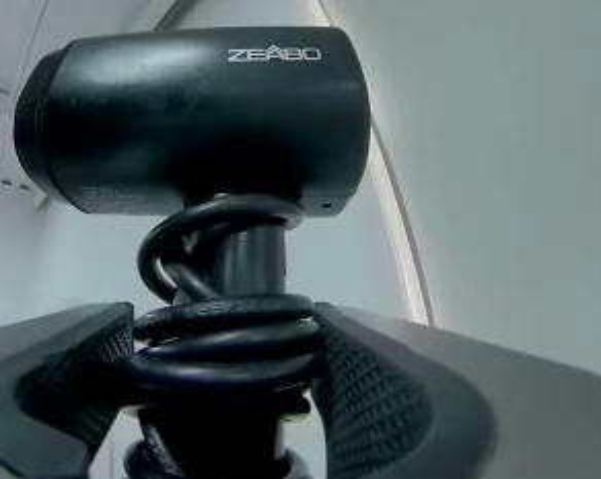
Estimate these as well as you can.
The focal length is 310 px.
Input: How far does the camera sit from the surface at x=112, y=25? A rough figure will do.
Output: 1.45 meters
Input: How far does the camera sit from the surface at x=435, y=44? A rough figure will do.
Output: 0.67 meters
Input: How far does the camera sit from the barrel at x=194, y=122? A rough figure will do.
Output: 0.10 meters
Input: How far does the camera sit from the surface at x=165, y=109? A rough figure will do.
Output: 0.09 meters
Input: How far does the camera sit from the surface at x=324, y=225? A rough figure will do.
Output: 0.71 meters
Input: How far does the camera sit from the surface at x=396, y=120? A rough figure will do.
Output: 0.73 meters
